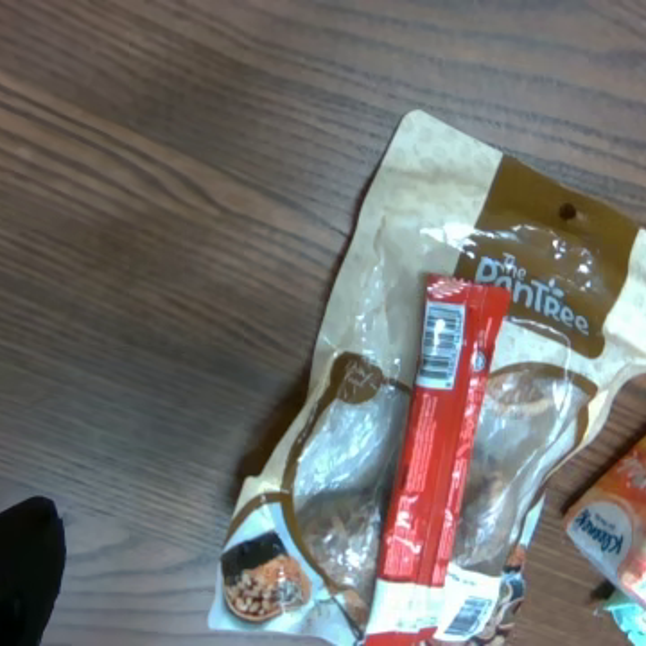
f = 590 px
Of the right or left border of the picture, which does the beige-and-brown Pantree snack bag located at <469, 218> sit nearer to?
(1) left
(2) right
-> (2)
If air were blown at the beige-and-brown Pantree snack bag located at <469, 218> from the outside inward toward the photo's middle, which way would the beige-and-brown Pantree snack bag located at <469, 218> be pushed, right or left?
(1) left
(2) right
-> (1)
